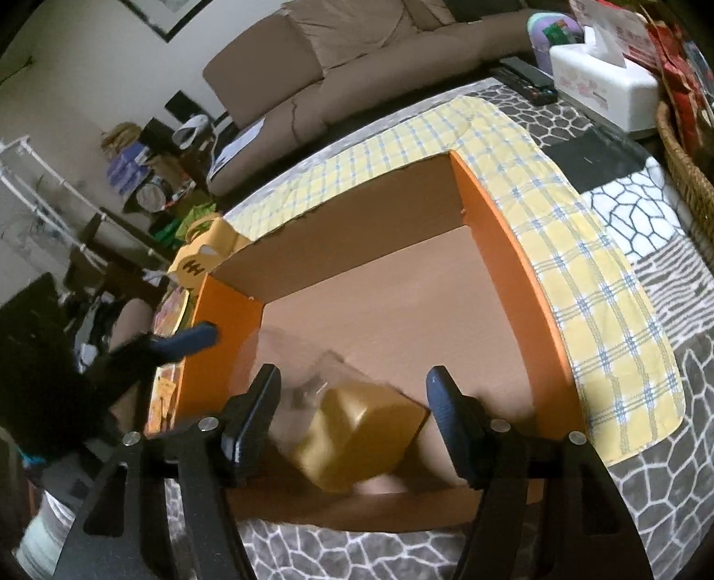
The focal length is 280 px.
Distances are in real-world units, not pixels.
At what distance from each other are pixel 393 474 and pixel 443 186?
0.245m

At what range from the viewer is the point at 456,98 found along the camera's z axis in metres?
0.400

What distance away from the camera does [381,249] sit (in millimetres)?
296

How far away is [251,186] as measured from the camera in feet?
3.524

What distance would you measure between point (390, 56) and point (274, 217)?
2.807 ft

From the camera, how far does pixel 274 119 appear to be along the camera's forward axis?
996mm

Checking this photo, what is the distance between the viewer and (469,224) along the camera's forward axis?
254 mm

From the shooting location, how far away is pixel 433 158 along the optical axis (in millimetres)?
212

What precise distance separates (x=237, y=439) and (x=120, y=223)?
1.516 metres

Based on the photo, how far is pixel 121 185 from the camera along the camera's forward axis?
4.374ft

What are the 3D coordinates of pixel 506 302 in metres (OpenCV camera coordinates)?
(0.114, 0.009, 0.194)

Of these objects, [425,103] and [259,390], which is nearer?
[259,390]

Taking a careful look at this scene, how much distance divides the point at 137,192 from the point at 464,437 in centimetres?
204.1

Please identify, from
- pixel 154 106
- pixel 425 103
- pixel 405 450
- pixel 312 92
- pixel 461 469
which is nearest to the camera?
pixel 461 469

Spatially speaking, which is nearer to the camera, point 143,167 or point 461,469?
point 461,469

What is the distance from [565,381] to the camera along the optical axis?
9.7 cm

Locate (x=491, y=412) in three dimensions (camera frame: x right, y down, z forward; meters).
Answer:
(0.098, 0.089, 0.176)

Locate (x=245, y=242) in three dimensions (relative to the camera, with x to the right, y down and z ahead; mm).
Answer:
(-162, -69, 384)

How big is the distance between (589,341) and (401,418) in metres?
0.154

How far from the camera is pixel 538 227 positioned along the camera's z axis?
223 mm

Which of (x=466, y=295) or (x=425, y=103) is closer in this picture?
(x=466, y=295)

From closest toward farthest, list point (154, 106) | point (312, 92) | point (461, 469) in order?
point (461, 469) < point (312, 92) < point (154, 106)

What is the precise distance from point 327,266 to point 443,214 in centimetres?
13.7
